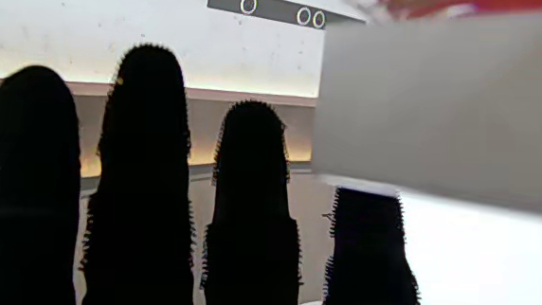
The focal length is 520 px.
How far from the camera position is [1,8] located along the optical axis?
0.556 meters

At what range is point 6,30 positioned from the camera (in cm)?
56.4

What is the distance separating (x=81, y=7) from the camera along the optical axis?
24.35 inches

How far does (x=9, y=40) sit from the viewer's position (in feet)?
1.866

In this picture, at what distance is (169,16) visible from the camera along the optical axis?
2.298ft

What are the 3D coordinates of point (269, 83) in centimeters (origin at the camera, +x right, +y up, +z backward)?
(-0.4, 11.5, -85.7)

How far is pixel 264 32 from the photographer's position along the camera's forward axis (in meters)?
0.828

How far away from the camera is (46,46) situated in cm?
59.9

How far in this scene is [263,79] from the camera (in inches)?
33.25

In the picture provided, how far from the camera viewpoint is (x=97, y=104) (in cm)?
65.2

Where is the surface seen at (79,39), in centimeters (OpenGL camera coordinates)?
(-23.7, 14.0, -62.4)
